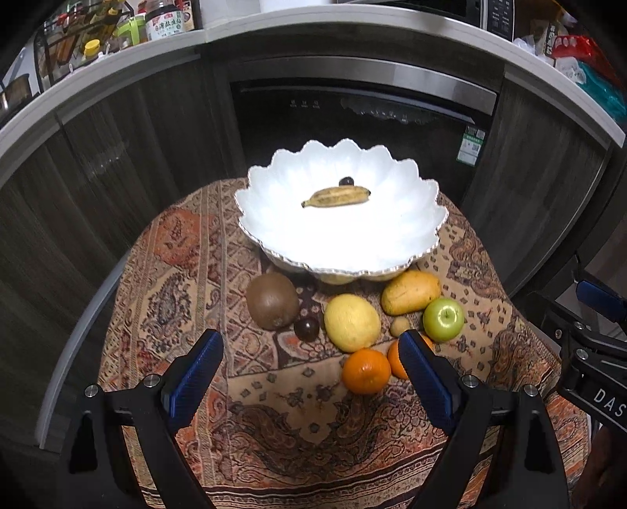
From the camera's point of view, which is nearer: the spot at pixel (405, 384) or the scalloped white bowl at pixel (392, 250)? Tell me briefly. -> The spot at pixel (405, 384), by the look of it.
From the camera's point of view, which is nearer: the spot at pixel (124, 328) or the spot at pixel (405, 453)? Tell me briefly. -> The spot at pixel (405, 453), by the look of it.
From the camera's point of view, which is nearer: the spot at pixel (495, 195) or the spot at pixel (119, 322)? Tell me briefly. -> The spot at pixel (119, 322), by the look of it.
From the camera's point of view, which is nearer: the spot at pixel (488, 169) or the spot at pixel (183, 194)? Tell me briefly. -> The spot at pixel (488, 169), by the look of it.
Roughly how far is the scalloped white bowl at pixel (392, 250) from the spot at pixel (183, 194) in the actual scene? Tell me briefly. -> 0.505 m or so.
